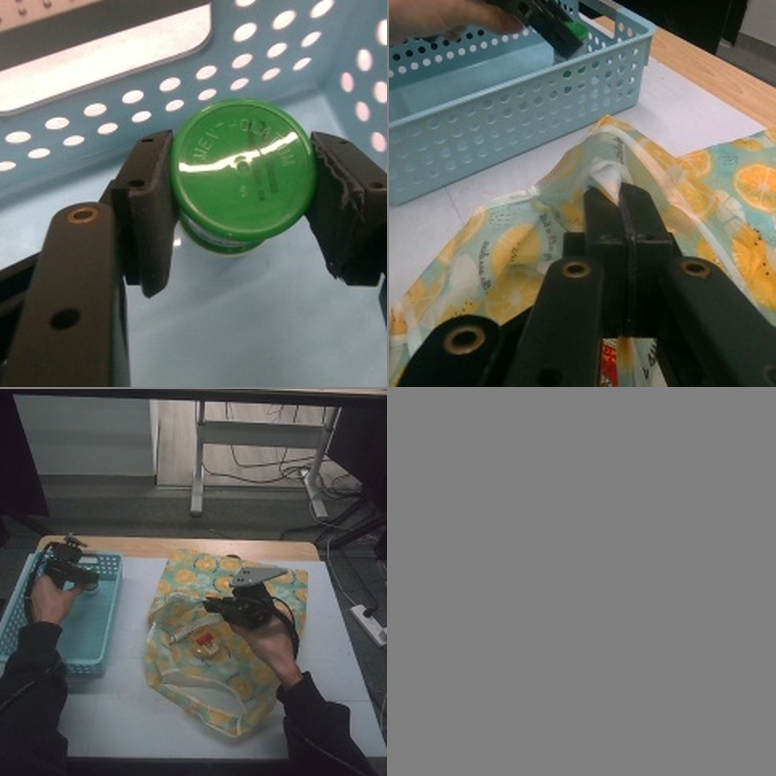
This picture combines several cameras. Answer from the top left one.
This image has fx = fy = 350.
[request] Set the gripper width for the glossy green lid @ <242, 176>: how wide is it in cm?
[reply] 3.8
